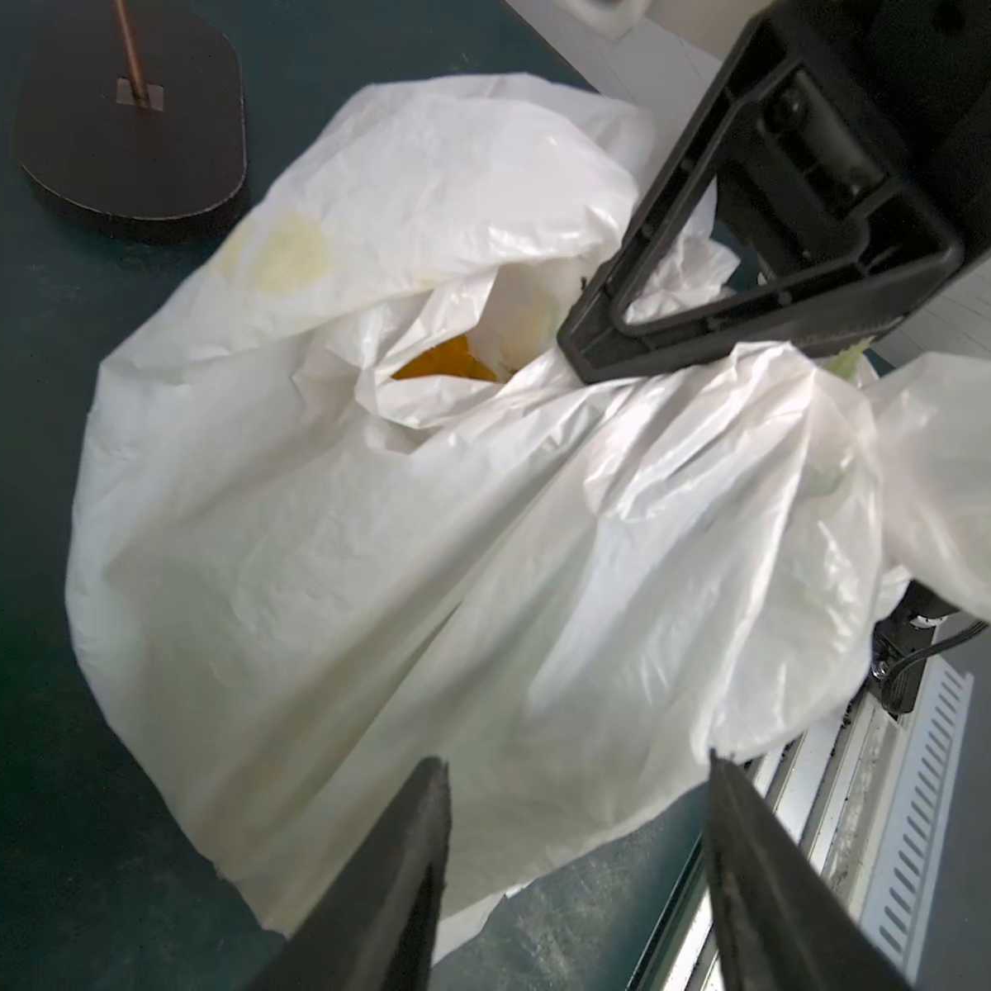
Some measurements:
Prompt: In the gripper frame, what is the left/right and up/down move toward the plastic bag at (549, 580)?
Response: left: 0.005 m, up: 0.024 m

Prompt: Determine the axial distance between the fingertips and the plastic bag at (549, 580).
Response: 0.024 m

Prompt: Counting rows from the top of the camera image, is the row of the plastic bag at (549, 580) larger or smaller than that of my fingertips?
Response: smaller

